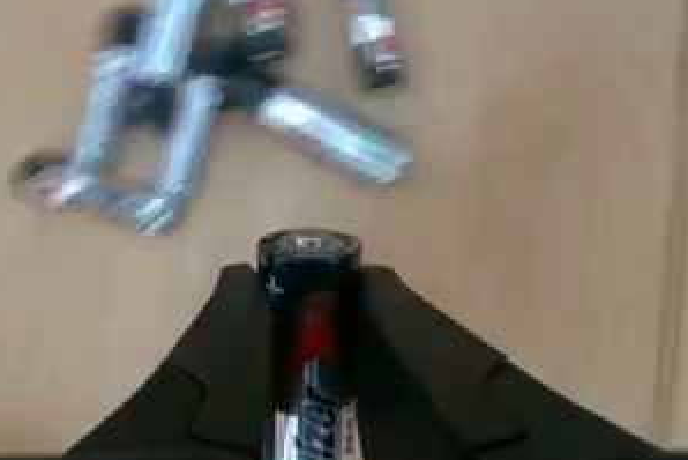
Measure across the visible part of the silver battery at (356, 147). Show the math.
Real size ≈ 4.0 cm
Edge pixels: (267, 97), (406, 175)
Apparent size = √((406 − 267)² + (175 − 97)²) = 159 px
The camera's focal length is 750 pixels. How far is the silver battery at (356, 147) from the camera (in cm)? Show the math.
Distance = focal length × real size ÷ apparent size = 750 × 4.0 ÷ 159 = 18.9 cm
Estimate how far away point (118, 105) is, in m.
0.200
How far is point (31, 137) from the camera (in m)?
0.211
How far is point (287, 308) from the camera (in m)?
0.101
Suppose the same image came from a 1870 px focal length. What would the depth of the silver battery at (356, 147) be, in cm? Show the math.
Distance = focal length × real size ÷ apparent size = 1870 × 4.0 ÷ 159 = 47.0 cm
